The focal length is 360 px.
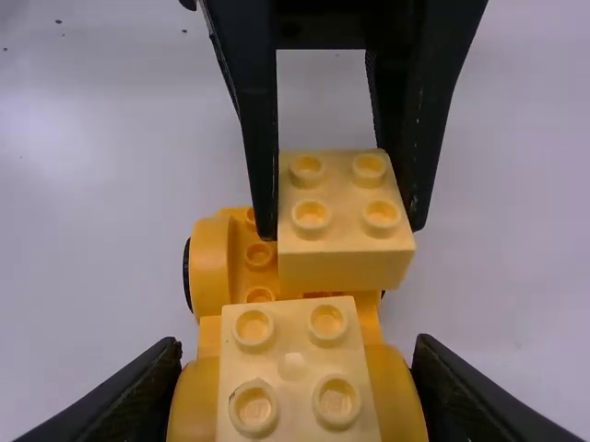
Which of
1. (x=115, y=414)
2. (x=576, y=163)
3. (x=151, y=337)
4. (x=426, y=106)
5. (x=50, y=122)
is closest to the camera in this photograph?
(x=115, y=414)

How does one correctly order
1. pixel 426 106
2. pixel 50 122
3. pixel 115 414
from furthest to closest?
pixel 50 122, pixel 426 106, pixel 115 414

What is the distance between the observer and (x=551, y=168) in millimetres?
168

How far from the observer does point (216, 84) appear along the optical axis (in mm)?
219

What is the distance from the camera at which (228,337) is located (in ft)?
0.26

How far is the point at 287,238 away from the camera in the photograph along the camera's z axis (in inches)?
3.43

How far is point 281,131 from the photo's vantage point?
18.9 cm

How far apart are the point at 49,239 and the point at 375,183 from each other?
0.14 meters

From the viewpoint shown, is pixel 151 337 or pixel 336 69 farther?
pixel 336 69

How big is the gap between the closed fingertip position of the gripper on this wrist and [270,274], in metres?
0.03

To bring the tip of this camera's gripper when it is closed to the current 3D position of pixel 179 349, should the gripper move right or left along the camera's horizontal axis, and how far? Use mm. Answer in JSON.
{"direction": "left", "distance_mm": 31}

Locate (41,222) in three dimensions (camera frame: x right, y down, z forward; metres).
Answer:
(-0.110, -0.001, 0.155)

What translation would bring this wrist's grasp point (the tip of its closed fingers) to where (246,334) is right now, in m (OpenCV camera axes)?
(-0.012, -0.011, -0.015)

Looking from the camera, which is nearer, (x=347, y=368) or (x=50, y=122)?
(x=347, y=368)

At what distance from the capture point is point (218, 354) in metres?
0.09

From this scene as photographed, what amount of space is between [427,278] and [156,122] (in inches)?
6.25

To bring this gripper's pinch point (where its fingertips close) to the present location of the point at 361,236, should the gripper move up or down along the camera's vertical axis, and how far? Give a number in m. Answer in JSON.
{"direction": "up", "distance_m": 0.032}

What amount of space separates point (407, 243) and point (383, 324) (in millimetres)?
48

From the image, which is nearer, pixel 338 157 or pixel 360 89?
pixel 338 157

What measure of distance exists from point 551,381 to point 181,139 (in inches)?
7.21

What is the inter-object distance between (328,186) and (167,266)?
7.7cm

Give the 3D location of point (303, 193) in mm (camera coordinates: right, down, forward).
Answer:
(2, -8, 95)

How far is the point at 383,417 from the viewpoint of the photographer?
0.07 meters

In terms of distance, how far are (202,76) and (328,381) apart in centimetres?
20.8

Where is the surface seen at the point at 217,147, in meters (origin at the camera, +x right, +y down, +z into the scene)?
(-0.040, -0.039, 0.182)

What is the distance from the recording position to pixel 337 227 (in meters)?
0.09

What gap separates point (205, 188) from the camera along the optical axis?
0.17 meters
